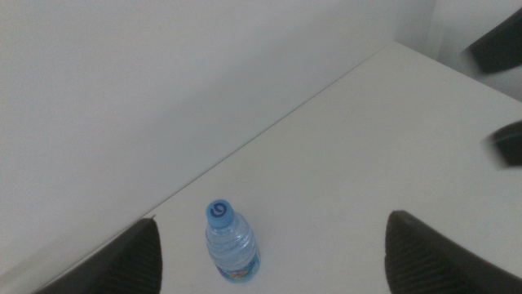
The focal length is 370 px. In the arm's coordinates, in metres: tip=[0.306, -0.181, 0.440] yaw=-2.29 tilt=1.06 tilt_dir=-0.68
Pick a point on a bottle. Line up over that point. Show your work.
Bottle: at (231, 239)
Going straight down, the gripper lands: below the image
Gap right in the image ≈ -0.069 m
Gap up in the image ≈ 0.150 m
Image right, in the arm's axes = (cos(yaw), sin(yaw)) = (cos(-2.29), sin(-2.29)) = (-0.659, -0.752)
Image up, in the arm's axes = (-sin(yaw), cos(yaw)) = (0.752, -0.659)
Move = gap right * image right + gap up * image up = -0.069 * (-0.659, -0.752) + 0.150 * (0.752, -0.659) = (0.158, -0.047) m
Goal = tip + move = (0.306, -0.181) + (0.158, -0.047) = (0.464, -0.228) m
Distance to move = sqrt(0.158^2 + (-0.047)^2) = 0.165 m
Lined up before moving (within 0.02 m)? 0.165 >= 0.02, so no
